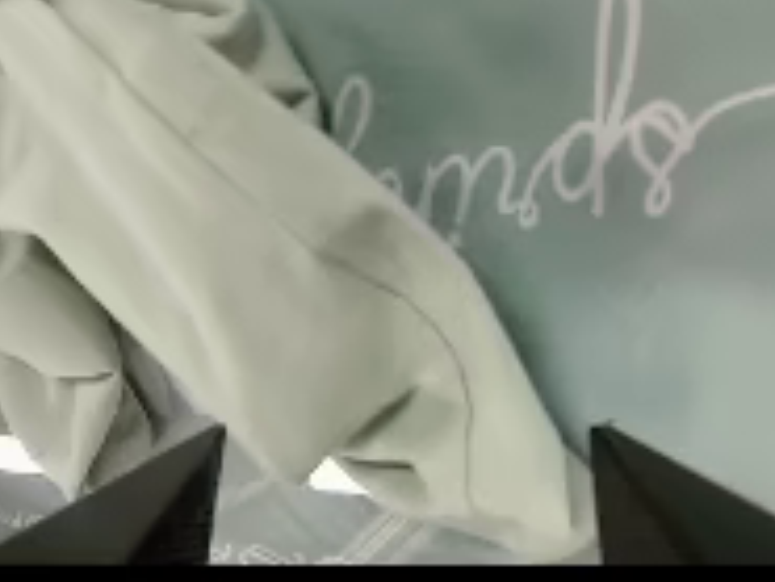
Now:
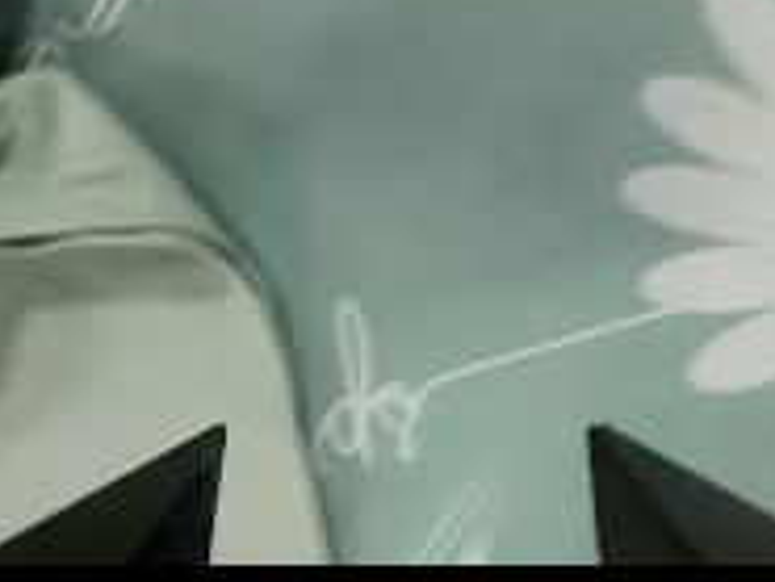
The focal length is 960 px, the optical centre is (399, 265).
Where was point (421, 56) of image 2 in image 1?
out of view
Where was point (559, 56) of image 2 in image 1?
out of view
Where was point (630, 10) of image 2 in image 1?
out of view
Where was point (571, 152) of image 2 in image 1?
out of view
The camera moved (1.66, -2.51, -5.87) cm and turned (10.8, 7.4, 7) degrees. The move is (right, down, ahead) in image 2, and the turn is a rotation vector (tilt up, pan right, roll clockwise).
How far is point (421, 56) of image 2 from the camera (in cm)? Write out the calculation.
Match in image 1: out of view, so can't triangulate
Depth ≈ 22.9 cm
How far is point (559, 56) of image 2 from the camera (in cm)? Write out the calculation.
Match in image 1: out of view, so can't triangulate
Depth ≈ 21.4 cm
